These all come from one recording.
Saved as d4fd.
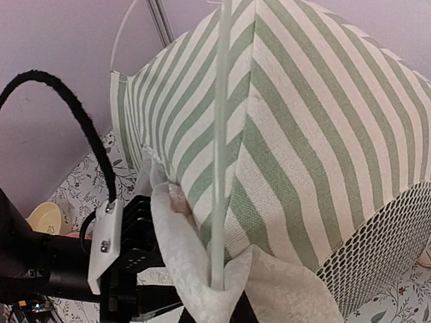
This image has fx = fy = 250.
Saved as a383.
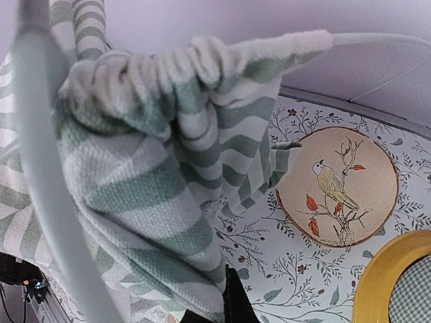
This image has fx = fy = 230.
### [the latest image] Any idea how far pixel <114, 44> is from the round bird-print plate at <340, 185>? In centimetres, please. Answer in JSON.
{"result_cm": 79.5}

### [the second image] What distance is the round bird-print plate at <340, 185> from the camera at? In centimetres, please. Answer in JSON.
{"result_cm": 32.7}

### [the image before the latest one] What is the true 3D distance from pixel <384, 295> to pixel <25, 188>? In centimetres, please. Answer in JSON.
{"result_cm": 83.5}

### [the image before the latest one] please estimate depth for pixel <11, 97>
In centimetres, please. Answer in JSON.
{"result_cm": 41.2}

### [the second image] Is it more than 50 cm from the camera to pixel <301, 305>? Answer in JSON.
{"result": false}

